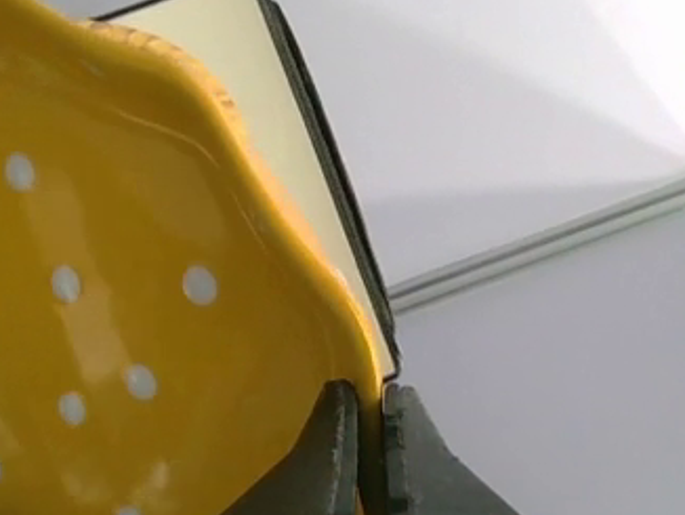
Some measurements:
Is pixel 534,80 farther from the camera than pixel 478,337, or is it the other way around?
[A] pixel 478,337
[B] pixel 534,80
[A] pixel 478,337
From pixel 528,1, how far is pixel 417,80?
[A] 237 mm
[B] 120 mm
[B] 120 mm
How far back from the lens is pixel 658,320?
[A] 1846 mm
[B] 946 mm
[B] 946 mm
